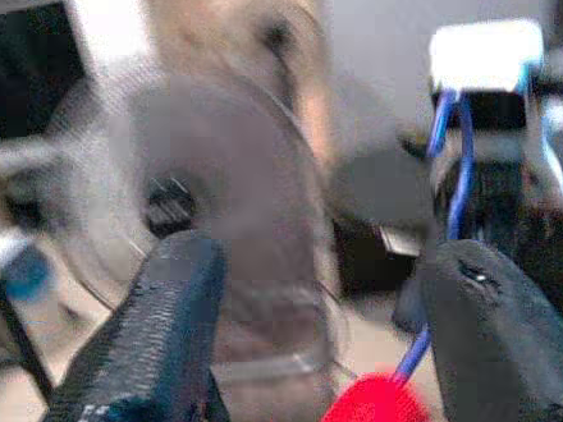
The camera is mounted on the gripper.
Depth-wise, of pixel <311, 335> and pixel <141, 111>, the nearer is pixel <141, 111>.
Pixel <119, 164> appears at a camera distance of 83.1 centimeters.
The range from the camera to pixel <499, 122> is 23.4 centimeters.
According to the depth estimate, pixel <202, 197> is 85.6 centimeters from the camera.
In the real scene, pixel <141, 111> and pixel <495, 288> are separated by 80.9 centimeters, point to point.
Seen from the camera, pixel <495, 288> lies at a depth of 7.6 centimeters.
